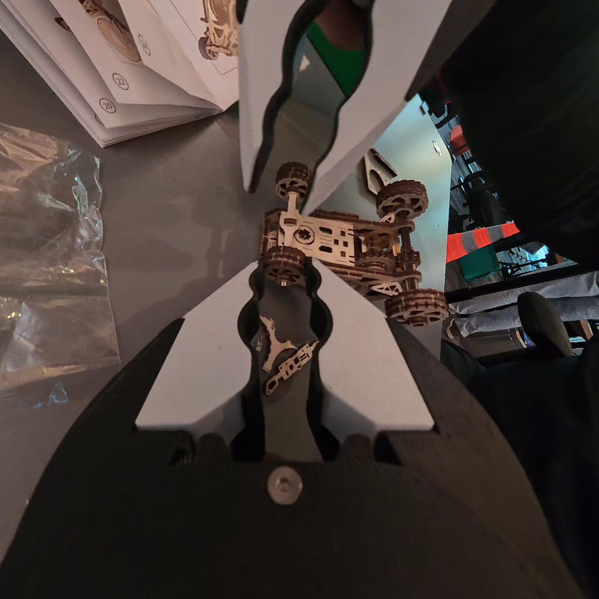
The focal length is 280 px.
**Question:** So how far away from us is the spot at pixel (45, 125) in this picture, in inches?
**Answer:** 4.3in

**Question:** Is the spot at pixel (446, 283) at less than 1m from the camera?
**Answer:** no

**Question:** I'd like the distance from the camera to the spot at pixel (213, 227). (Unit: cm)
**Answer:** 15.4cm

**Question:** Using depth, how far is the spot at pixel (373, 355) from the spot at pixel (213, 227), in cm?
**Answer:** 11.6cm

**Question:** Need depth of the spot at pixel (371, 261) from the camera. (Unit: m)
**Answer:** 0.172m

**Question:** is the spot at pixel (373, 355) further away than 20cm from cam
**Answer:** no

